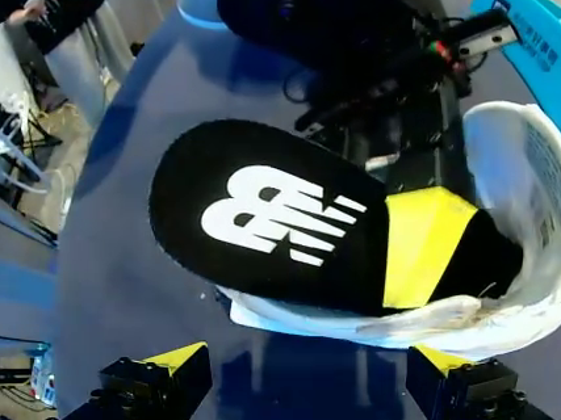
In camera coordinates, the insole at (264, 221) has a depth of 7.9 cm.
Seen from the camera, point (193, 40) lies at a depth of 37.5 cm.
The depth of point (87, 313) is 20.8 cm.
